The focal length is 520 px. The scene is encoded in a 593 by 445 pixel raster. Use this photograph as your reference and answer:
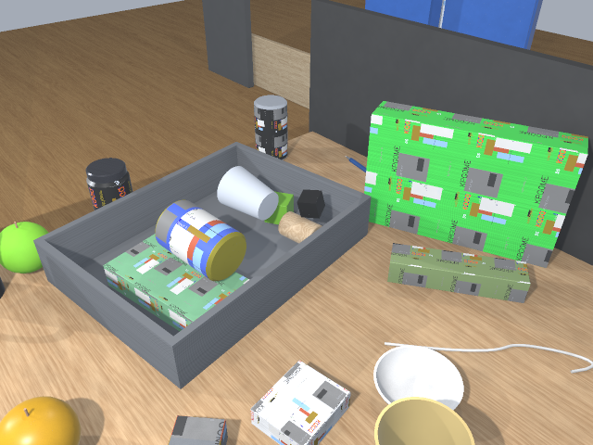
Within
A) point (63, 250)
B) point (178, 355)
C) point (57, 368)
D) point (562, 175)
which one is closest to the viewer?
point (178, 355)

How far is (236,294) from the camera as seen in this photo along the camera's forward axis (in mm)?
640

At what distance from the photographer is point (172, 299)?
2.226ft

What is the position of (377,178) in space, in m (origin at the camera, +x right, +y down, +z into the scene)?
(0.131, -0.071, 0.844)

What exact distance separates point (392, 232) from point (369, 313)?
0.655 ft

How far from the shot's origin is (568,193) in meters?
0.723

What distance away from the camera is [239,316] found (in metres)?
0.656

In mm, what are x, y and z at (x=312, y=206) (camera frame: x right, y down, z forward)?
(25, -25, 806)

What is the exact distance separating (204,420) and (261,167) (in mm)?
510

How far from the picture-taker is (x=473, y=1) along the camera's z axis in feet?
6.243

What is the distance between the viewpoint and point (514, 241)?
797 millimetres

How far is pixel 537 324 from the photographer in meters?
0.704

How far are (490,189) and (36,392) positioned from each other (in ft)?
2.168

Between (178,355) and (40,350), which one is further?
(40,350)

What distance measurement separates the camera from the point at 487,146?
73.8cm

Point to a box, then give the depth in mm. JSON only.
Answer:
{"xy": [472, 180], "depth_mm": 775}

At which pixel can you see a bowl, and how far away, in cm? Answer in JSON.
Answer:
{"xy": [418, 375], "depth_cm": 62.8}

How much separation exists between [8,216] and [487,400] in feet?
7.006

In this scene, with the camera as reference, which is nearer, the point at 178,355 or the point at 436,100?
the point at 178,355
